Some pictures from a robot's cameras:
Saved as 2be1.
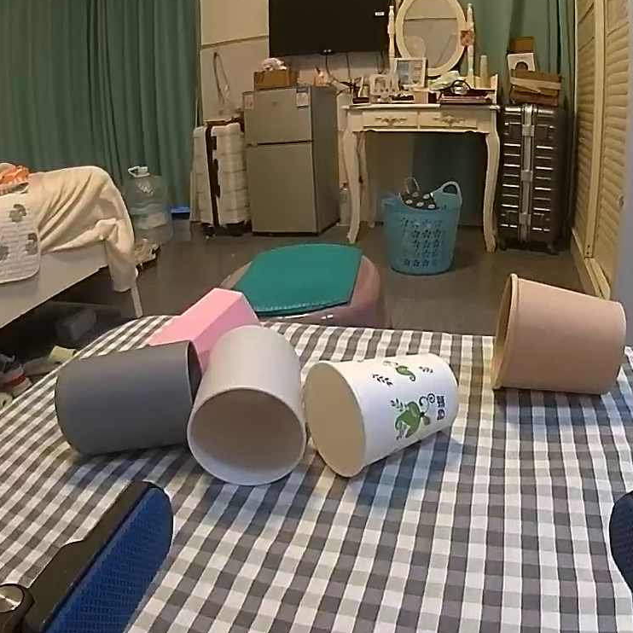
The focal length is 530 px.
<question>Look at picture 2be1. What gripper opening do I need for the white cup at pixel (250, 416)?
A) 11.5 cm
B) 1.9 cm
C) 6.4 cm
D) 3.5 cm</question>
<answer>C</answer>
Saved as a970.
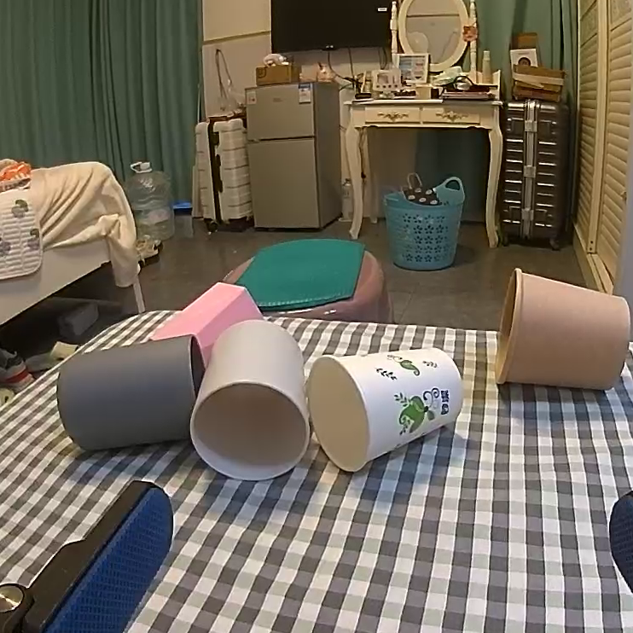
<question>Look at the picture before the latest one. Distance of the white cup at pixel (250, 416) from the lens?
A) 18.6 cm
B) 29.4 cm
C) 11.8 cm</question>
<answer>B</answer>
